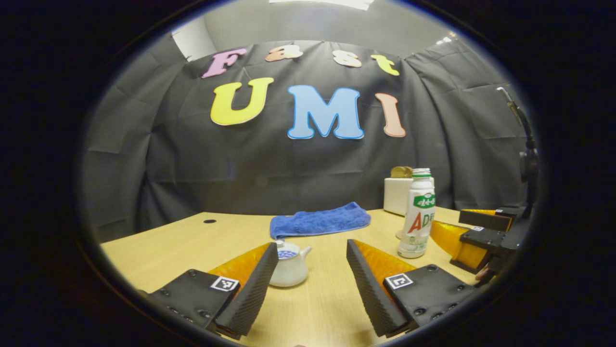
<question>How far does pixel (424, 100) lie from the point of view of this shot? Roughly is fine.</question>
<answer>695 mm</answer>
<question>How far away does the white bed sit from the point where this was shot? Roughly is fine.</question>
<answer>not in this picture</answer>
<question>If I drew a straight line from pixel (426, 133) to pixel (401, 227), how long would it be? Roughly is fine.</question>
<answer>683 mm</answer>
